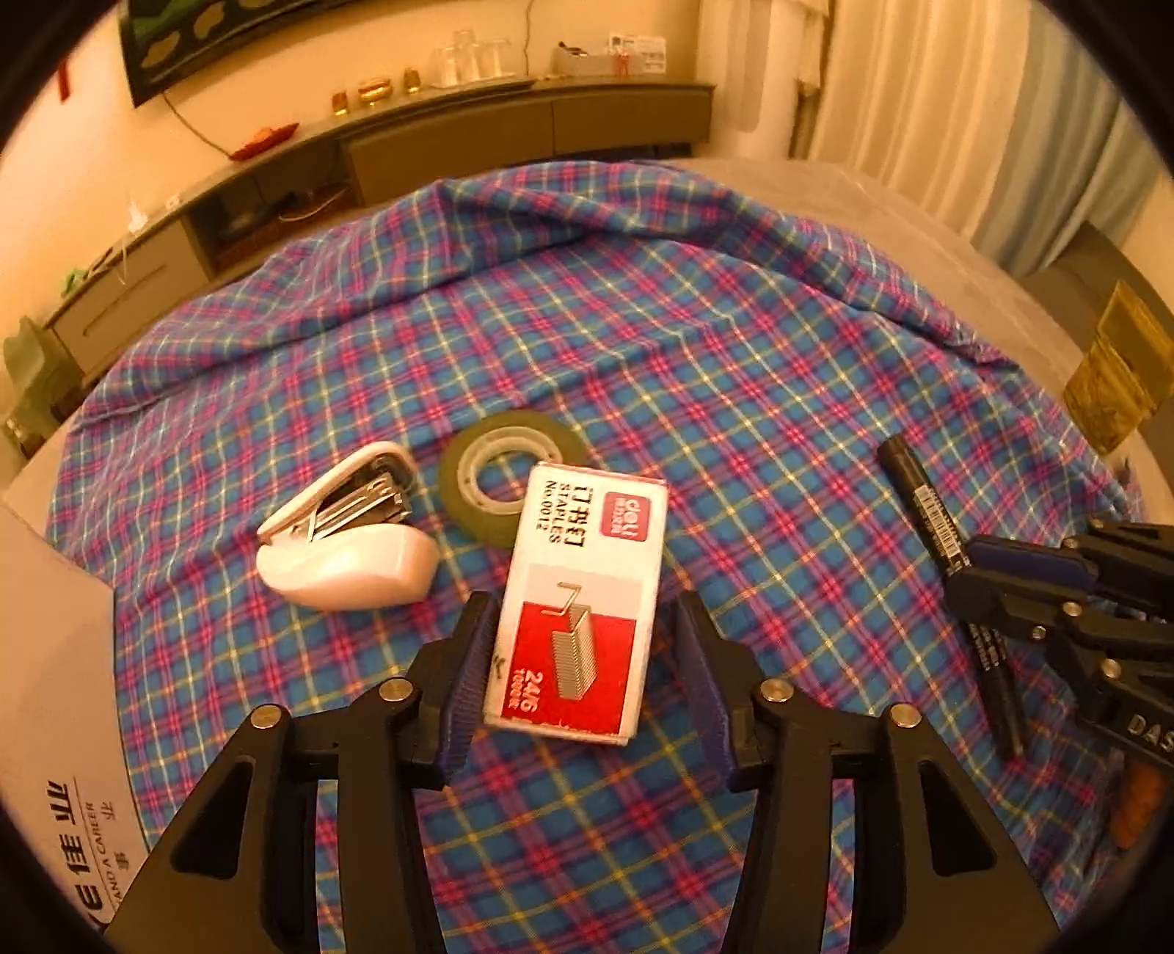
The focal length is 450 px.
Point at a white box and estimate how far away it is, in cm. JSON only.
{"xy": [569, 667], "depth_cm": 10.2}
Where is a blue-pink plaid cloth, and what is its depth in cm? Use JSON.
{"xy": [731, 349], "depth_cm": 18.2}
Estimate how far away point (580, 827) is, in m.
0.094
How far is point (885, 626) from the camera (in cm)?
11.7
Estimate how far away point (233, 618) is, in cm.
12.2
